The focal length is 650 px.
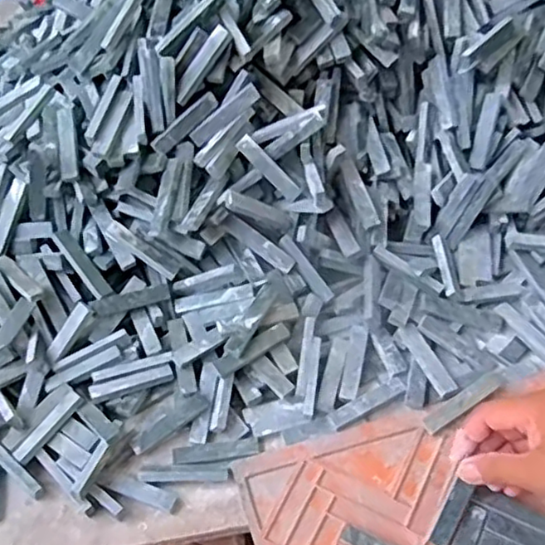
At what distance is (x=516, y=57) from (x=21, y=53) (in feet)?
1.488

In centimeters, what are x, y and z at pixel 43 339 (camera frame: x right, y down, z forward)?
(-18.0, 5.3, 49.4)

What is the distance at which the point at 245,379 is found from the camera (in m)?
0.478

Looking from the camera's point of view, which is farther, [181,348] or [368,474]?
[181,348]

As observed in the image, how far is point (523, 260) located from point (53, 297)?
1.239 feet

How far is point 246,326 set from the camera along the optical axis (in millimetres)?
474

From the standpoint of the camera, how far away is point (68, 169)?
1.671 feet

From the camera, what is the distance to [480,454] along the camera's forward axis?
1.342ft

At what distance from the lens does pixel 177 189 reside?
0.504 m

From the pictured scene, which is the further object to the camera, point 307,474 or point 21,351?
point 21,351

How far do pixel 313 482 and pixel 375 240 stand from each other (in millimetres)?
201

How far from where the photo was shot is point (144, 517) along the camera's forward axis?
1.389 ft

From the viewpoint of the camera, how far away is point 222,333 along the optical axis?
0.483m

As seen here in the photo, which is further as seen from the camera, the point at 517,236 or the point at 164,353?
the point at 517,236

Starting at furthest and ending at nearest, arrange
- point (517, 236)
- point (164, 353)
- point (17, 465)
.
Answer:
1. point (517, 236)
2. point (164, 353)
3. point (17, 465)

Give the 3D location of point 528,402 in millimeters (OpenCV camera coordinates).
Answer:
(156, 81, 399)

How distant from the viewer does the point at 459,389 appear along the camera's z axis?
1.522 feet

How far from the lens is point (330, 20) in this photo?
1.769 feet

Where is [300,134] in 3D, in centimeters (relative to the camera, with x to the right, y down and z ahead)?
(2.0, -10.2, 51.5)

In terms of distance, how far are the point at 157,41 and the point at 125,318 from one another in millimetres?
211

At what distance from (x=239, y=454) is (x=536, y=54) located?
0.418m

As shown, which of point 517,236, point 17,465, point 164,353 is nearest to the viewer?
point 17,465

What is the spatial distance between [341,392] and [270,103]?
0.236 metres
